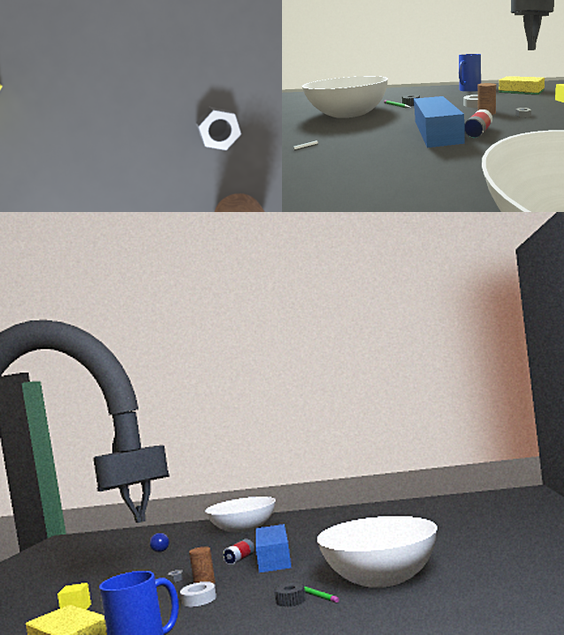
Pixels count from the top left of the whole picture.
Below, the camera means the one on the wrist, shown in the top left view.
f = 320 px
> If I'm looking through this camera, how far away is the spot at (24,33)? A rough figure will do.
22 cm.
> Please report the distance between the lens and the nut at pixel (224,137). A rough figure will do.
22 cm.
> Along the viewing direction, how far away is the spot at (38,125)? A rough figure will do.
23 cm.
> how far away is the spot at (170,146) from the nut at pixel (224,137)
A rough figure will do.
4 cm.
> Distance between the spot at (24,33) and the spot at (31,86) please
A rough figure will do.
4 cm.
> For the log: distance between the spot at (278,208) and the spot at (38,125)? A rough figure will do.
19 cm.
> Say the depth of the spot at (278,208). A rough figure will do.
24 cm.
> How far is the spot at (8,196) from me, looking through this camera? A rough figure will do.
24 cm.
